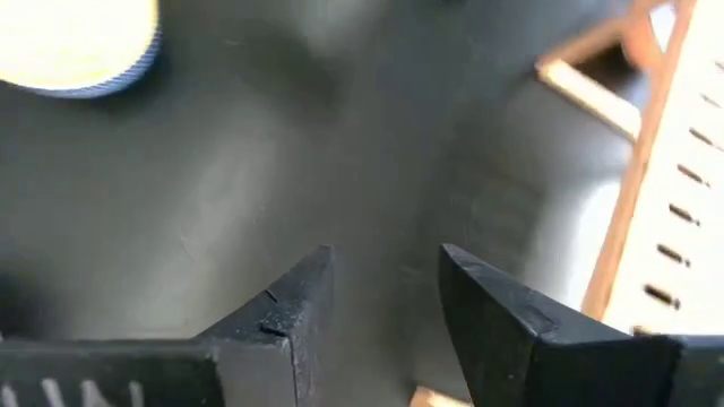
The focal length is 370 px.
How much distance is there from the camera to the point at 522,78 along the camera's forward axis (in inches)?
16.23

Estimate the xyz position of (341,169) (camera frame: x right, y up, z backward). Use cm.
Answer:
(-1.9, 3.2, -35.0)

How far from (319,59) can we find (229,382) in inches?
13.83

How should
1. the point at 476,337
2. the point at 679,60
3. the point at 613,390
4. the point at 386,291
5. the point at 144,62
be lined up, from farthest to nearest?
the point at 386,291 > the point at 144,62 > the point at 679,60 > the point at 476,337 > the point at 613,390

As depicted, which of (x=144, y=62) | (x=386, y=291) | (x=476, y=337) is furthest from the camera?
(x=386, y=291)

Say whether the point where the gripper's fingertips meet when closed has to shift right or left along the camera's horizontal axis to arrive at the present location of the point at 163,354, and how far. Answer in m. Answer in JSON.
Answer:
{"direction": "left", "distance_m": 0.030}

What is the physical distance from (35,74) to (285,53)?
185 millimetres

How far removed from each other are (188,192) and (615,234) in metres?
0.317

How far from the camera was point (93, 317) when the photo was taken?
0.288 metres

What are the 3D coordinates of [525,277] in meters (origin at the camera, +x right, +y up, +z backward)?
(0.176, -0.080, -0.395)

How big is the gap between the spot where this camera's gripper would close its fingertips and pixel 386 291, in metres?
0.252

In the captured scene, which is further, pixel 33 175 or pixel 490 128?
pixel 490 128

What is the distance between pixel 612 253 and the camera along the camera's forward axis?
220 mm

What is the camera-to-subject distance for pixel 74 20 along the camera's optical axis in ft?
0.937

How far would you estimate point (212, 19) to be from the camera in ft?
1.079

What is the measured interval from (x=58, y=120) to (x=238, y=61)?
5.91 inches

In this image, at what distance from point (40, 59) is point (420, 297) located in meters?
0.370

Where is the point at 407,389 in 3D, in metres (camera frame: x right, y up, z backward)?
(0.044, -0.179, -0.351)

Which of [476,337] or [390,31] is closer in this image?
[476,337]

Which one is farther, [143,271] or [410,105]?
[410,105]

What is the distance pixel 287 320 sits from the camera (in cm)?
6.4

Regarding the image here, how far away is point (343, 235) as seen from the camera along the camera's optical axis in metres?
0.346

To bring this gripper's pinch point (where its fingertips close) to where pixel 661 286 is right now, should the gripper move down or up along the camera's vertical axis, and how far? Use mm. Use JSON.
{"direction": "down", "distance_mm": 32}

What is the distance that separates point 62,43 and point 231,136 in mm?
140

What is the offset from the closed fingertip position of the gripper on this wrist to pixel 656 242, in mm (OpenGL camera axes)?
(172, -6, -117)

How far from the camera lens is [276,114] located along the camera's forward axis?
0.338m

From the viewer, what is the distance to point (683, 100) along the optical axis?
23.3cm
